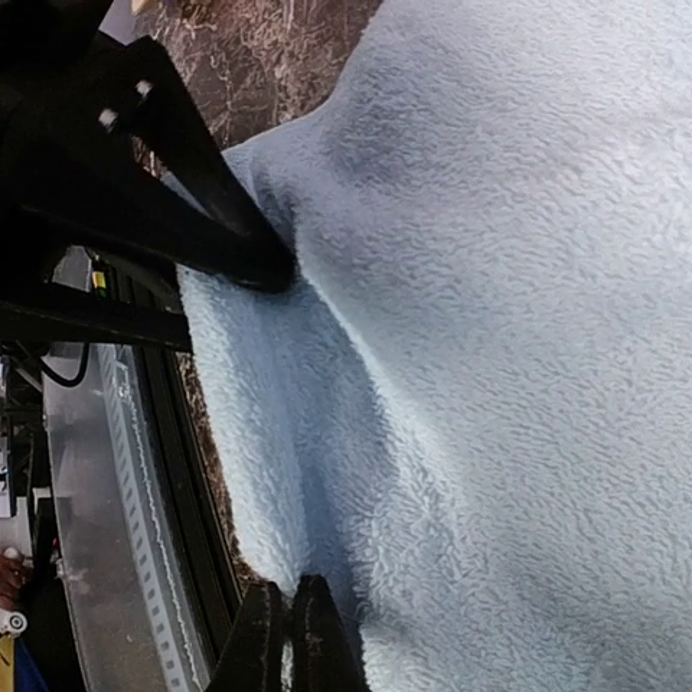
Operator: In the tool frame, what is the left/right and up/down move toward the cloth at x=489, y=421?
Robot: Right: 37 millimeters, up: 39 millimeters.
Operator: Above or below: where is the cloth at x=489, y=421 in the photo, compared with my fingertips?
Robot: Above.
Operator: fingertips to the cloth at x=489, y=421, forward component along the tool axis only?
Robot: 8 millimeters.
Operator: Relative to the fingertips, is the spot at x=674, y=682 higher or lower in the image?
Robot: Lower.
